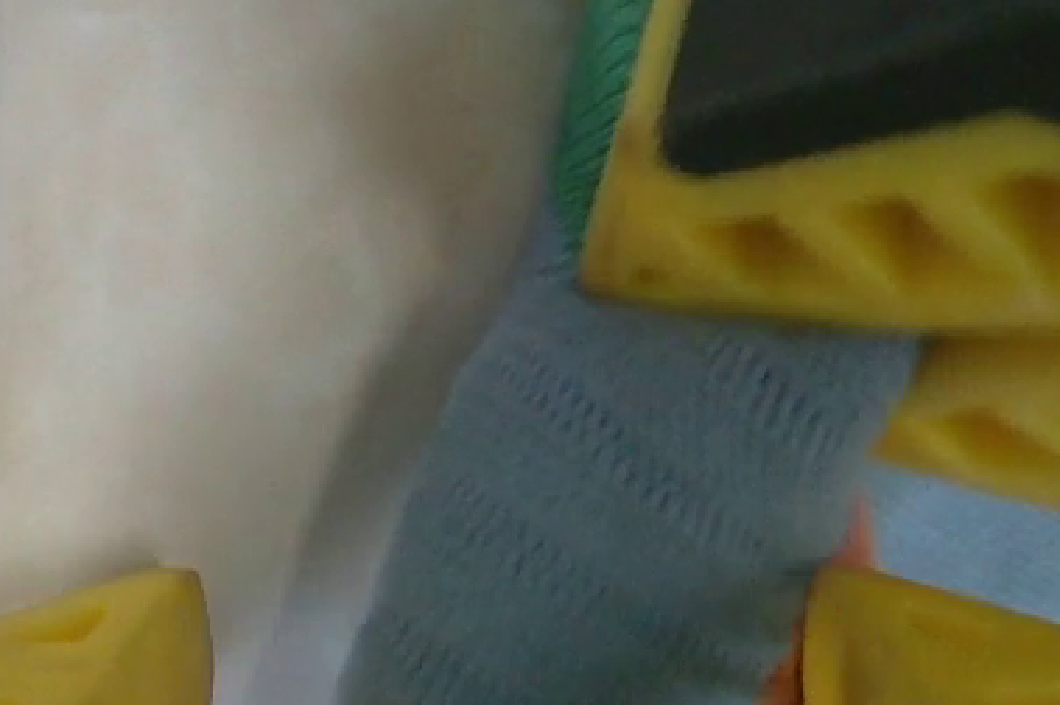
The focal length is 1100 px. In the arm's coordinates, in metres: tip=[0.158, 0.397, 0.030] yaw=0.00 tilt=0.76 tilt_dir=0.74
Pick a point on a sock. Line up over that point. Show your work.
Sock: at (585, 563)
Where the gripper would land: (508, 626)
Offset right in the image ≈ 0.004 m
Offset up in the image ≈ 0.005 m
Image right, in the arm's axes = (cos(yaw), sin(yaw)) = (cos(0.00), sin(0.00)) = (1.000, 0.000)
Image up, in the arm's axes = (-sin(yaw), cos(yaw)) = (0.000, 1.000)
Move = offset right · image right + offset up · image up = 0.004 · (1.000, 0.000) + 0.005 · (0.000, 1.000) = (0.004, 0.005) m
Goal = tip + move = (0.158, 0.397) + (0.004, 0.005) = (0.162, 0.402) m
Distance to move = √(0.004² + 0.005²) = 0.006 m
Already lined up (within 0.02 m)? 0.006 < 0.02, so yes
